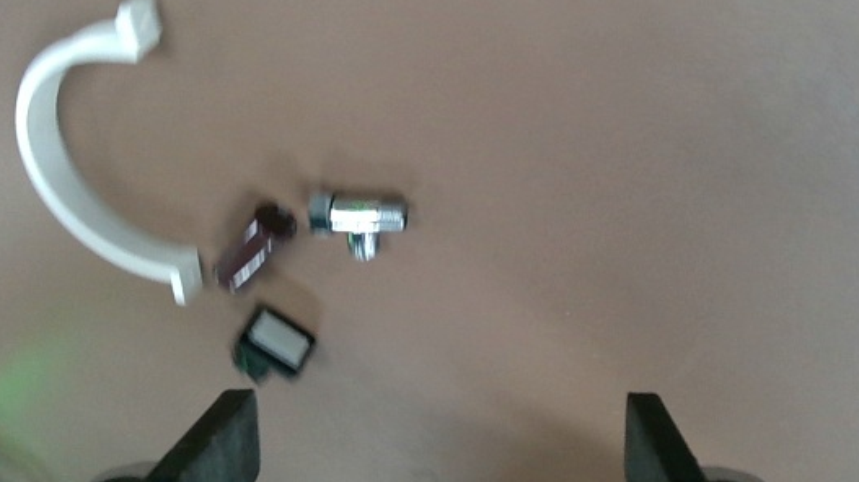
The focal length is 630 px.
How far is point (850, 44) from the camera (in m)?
0.307
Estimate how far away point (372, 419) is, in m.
0.497
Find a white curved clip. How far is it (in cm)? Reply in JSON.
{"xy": [123, 39], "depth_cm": 33.3}
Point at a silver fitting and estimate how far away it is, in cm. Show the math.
Pixel: (362, 219)
Endpoints: (310, 224), (398, 231)
Size in pixels = √((398 − 310)² + (231 − 224)²) = 88 px
Real size ≈ 5.3 cm
Depth = focal length × real size / size in pixels = 630 × 5.3 / 88 = 37.9 cm
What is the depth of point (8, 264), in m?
0.459
